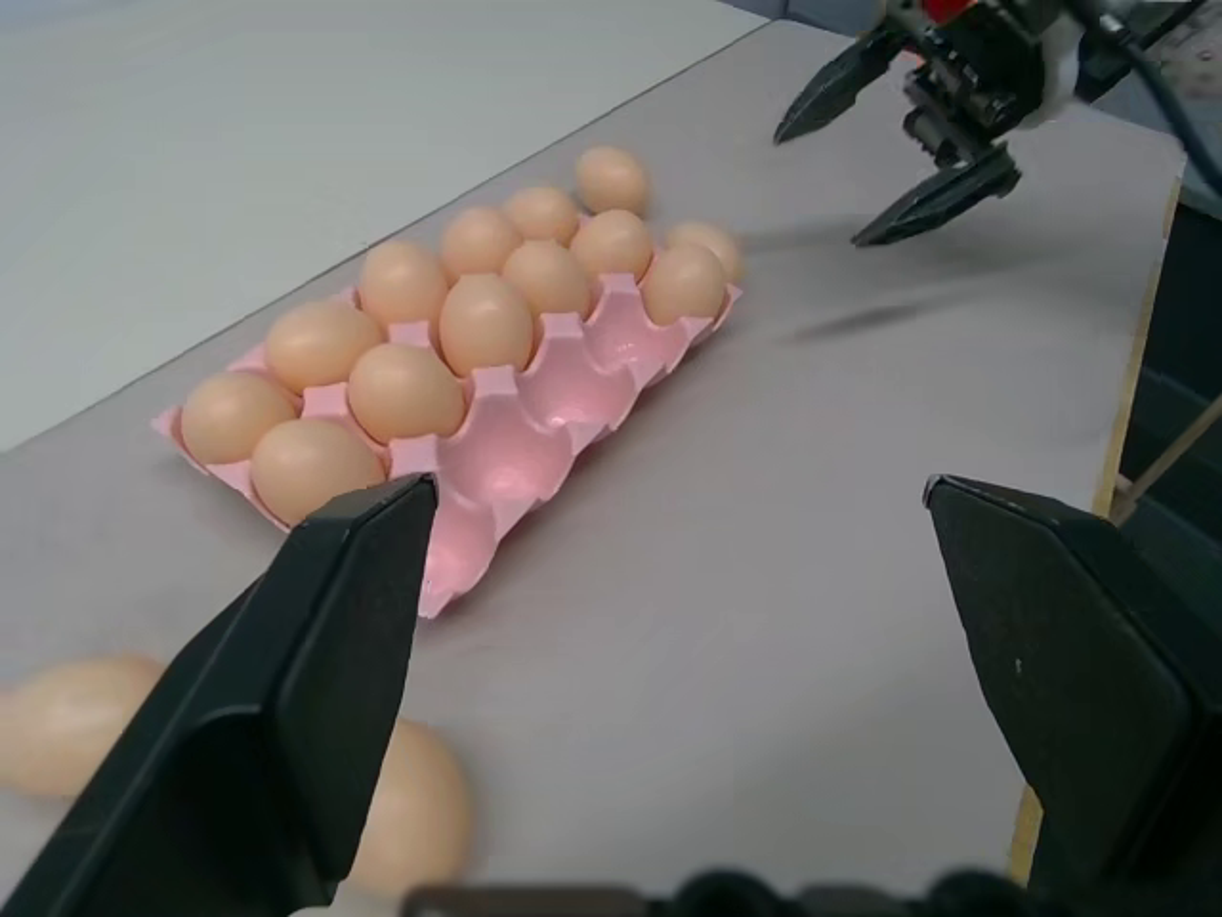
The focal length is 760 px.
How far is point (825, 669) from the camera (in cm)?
24.8
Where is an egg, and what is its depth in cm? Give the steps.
Location: (312, 459)
Endpoints: (254, 491), (359, 440)
Size in pixels = √((359 - 254)² + (491 - 440)²) = 117 px
True size ≈ 3.6 cm
Depth = focal length × true size / size in pixels = 760 × 3.6 / 117 = 23.4 cm
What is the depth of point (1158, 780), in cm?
6.2
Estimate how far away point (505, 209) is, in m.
0.366
